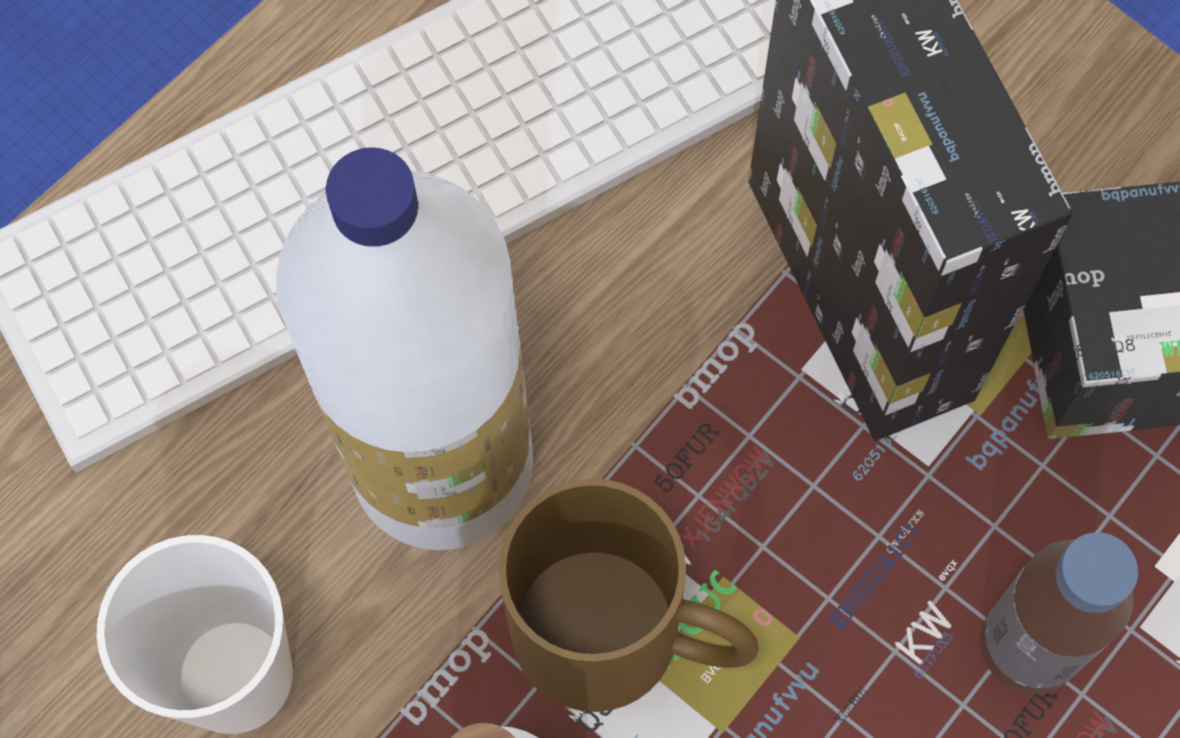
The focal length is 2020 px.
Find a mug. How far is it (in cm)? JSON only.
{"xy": [604, 597], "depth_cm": 94.4}
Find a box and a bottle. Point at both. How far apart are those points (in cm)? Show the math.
Box: at (901, 197), depth ~ 78.8 cm
Bottle: at (411, 348), depth ~ 72.7 cm
Difference across the image ~ 19.5 cm
Depth difference = 78.8 - 72.7 = 6.1 cm
Total distance = sqrt(difference across the image**2 + depth difference**2) = sqrt(19.5**2 + 6.1**2) = 20.4 cm
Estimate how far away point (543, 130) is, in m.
1.013
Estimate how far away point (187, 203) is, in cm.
100.1
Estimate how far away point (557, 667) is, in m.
0.849
